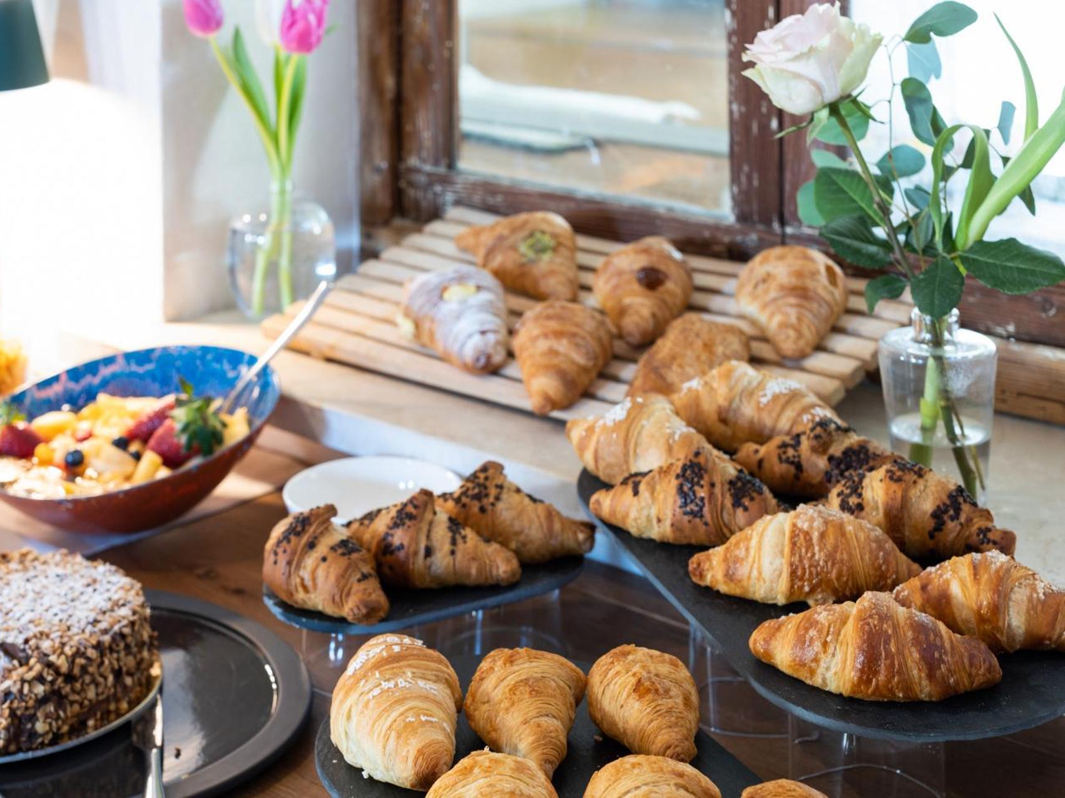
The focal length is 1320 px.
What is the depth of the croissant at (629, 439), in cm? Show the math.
Edges: (566, 426), (711, 447)
Physical size ~ 13.9 cm
Size in pixels = sqrt((711 - 566)**2 + (447 - 426)**2) = 147 px
Depth = focal length * physical size / size in pixels = 1320 * 13.9 / 147 = 124.8 cm
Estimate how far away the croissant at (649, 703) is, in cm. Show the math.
Edges: (642, 647), (642, 754)
Physical size ~ 7.6 cm
Size in pixels = 754 - 647 = 107 px
Depth = focal length * physical size / size in pixels = 1320 * 7.6 / 107 = 93.8 cm
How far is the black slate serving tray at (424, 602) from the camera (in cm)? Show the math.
Edges: (263, 602), (580, 571)
Physical size ~ 27.4 cm
Size in pixels = sqrt((580 - 263)**2 + (602 - 571)**2) = 319 px
Depth = focal length * physical size / size in pixels = 1320 * 27.4 / 319 = 113.4 cm
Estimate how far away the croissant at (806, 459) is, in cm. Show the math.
Edges: (733, 459), (899, 456)
Physical size ~ 14.9 cm
Size in pixels = sqrt((899 - 733)**2 + (459 - 456)**2) = 166 px
Depth = focal length * physical size / size in pixels = 1320 * 14.9 / 166 = 118.5 cm
